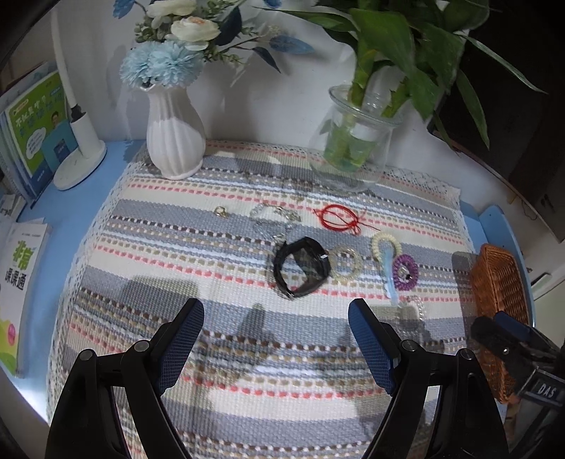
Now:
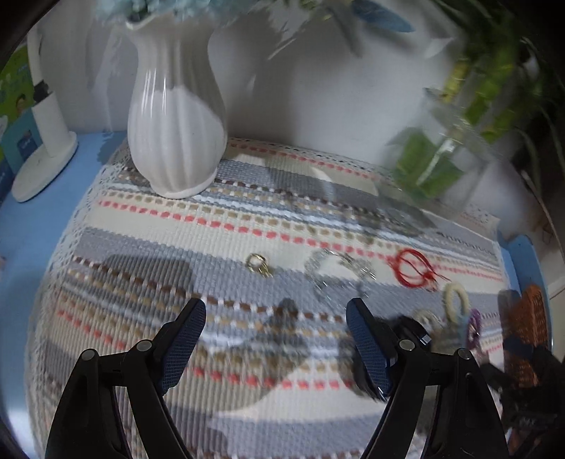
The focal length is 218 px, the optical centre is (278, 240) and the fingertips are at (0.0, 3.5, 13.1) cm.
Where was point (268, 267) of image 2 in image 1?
[226, 213]
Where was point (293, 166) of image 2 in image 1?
[254, 155]
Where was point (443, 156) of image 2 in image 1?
[348, 133]
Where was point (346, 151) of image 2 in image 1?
[296, 142]
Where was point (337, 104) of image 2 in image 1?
[281, 109]
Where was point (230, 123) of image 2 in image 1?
[213, 131]
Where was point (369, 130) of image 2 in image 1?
[308, 124]
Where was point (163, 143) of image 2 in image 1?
[167, 149]
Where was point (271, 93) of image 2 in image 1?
[236, 109]
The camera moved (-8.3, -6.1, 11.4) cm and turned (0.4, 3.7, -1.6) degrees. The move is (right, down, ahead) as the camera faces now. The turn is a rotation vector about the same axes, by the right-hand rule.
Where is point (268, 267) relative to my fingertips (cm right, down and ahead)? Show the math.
In image 1: (226, 213)
Lens distortion: small
Without the rotation = (226, 213) rotated by (-0.4, -3.7, 1.6) degrees = (212, 212)
Shift in x = 212 - 268 = -56 px
Pixels from centre = 212 - 278 = -66 px
Depth = (focal length × move right - pixels from centre × move ahead) / shift = (218 × (-8.3) - (-66) × 11.4) / (-56) = (-1809.4 - (-752.4)) / (-56) = -1057 / (-56) = 18.9 cm
Right of the camera = (x - centre x) × depth / focal length = (268 - 278) × 18.9 / 218 = -0.9 cm
Down from the camera = (y - centre y) × depth / focal length = (267 - 240) × 18.9 / 218 = 2.3 cm
Offset = (right, down, depth) - fingertips = (-0.9, 2.3, 18.9) - (0.0, 3.5, 13.1) = (-0.9, -1.2, 5.8) cm
Between the fingers? no
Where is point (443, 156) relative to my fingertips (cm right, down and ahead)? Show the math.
In image 1: (348, 133)
Lens distortion: too large to triangulate
Depth ≈ 15.3 cm
Right of the camera ≈ 16.0 cm
Down from the camera ≈ -8.2 cm
Offset = (right, down, depth) - fingertips = (16.0, -8.2, 15.3) - (0.0, 3.5, 13.1) = (16.0, -11.7, 2.2) cm
Between the fingers? no
